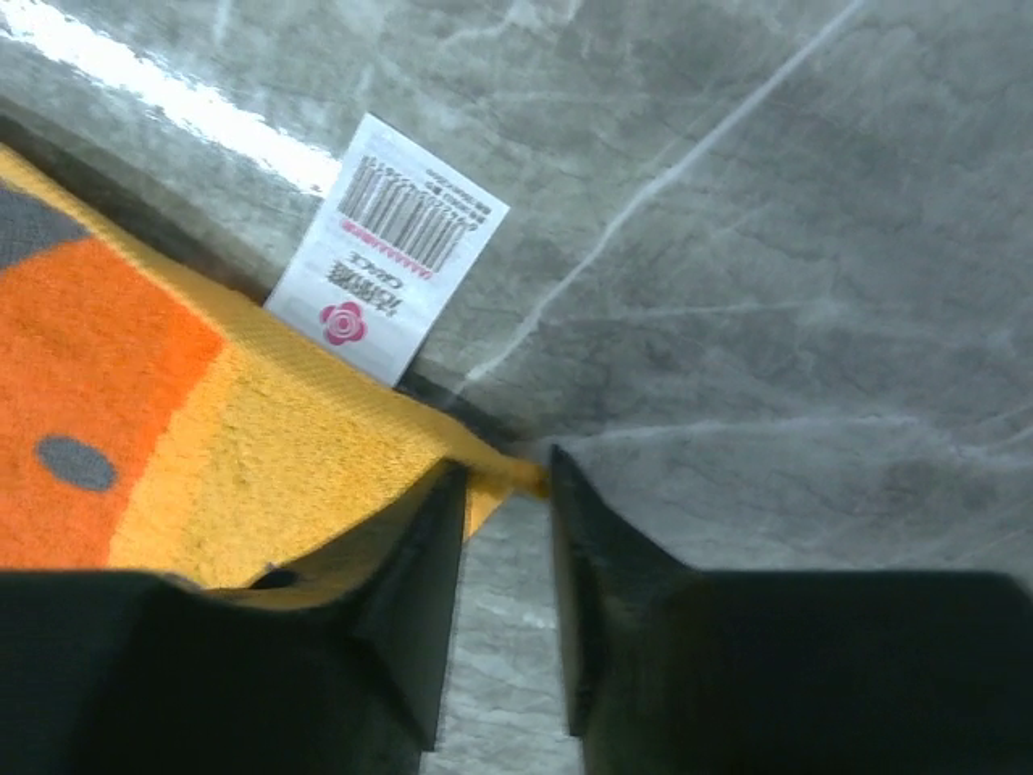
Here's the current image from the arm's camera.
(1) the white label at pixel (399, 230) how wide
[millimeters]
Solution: 30 millimetres
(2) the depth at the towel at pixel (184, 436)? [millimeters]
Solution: 154 millimetres
